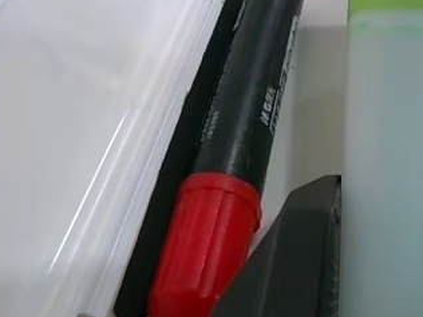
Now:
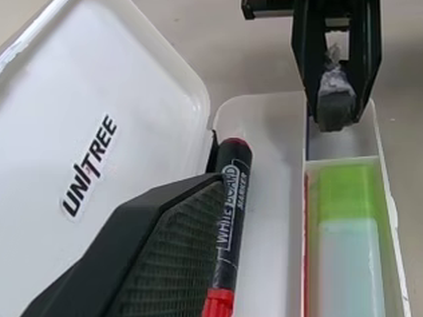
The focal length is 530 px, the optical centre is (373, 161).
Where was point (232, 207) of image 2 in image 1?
[275, 57]
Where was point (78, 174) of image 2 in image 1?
out of view
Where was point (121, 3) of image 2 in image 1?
out of view
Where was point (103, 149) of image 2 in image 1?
out of view
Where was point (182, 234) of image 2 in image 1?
on the gripper
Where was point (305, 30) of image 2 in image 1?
out of view
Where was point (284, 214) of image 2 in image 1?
hidden
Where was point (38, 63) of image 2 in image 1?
out of view
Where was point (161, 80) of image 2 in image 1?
out of view
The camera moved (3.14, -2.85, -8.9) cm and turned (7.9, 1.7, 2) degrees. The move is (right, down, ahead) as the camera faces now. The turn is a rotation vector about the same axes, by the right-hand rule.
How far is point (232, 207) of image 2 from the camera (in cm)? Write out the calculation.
In image 1: (275, 57)
Lens distortion: small
With the camera's turn undone = (275, 57) rotated by (-7.9, -1.7, -2) degrees = (258, 135)
Shift in y = 135 - 207 = -72 px
Pixels from centre = 135 - 161 = -26 px
Depth = (focal length × move down - pixels from centre × move ahead) / shift = (530 × (-2.85) - (-26) × (-8.9)) / (-72) = (-1510.5 - 231.4) / (-72) = -1741.9 / (-72) = 24.2 cm
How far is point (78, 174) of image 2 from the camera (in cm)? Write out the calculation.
In image 1: out of view, so can't triangulate
Depth by eye ≈ 18.8 cm
